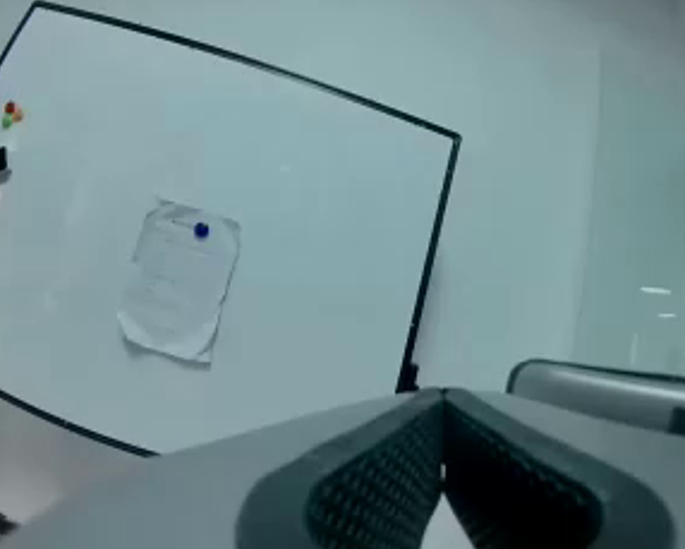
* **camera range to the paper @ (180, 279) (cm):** 73.9
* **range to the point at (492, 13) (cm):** 114.2
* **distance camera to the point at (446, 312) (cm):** 112.7
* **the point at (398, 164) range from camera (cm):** 77.5
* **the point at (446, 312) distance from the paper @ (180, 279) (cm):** 76.6
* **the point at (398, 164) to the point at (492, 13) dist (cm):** 100.4
